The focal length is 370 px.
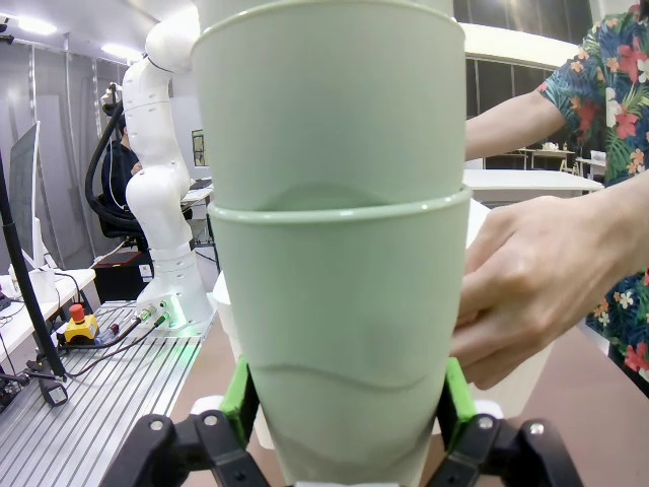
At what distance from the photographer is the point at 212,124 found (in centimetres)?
7.1

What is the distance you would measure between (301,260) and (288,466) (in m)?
0.083

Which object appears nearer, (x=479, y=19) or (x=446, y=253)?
(x=446, y=253)

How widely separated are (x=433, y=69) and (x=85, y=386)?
84.7 centimetres

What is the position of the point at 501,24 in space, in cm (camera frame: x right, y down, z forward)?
(318.2, -417.5, 505.0)

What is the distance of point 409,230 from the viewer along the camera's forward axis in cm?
6.9

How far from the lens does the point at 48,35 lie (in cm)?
241.2

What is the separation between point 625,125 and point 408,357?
56.2cm

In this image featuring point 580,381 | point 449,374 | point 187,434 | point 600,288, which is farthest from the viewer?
point 580,381

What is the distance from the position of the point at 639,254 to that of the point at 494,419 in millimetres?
157

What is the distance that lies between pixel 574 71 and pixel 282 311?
64.1 centimetres

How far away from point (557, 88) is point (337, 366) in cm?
61.9

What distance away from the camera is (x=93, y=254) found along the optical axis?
366.6cm

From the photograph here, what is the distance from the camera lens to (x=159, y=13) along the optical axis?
2.918 metres

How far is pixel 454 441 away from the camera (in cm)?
9.3

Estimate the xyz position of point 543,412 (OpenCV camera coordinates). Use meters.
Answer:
(0.250, 0.178, 0.337)

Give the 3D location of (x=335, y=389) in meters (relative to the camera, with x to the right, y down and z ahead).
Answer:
(0.003, 0.032, 0.085)

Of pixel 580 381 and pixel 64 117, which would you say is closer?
pixel 580 381

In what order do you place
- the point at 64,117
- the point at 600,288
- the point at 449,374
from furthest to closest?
the point at 64,117 > the point at 600,288 > the point at 449,374

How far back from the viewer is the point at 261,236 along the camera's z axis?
7.1 centimetres

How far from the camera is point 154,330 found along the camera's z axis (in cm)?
81.8

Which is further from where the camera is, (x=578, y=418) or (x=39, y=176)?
(x=39, y=176)

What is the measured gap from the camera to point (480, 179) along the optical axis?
6.199 ft
